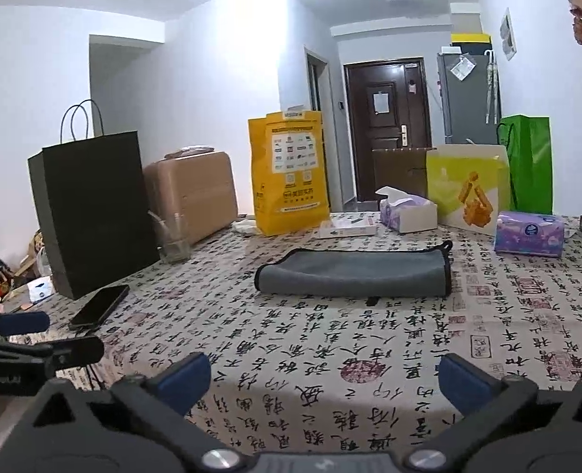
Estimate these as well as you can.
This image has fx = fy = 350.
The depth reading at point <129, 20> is 2.9 m.
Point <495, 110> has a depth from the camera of 2.8 m.
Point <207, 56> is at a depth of 3.2 m.
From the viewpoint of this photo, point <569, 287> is 0.4 m away.
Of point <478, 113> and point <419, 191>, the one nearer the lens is point <419, 191>.
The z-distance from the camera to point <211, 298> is 0.6 m.
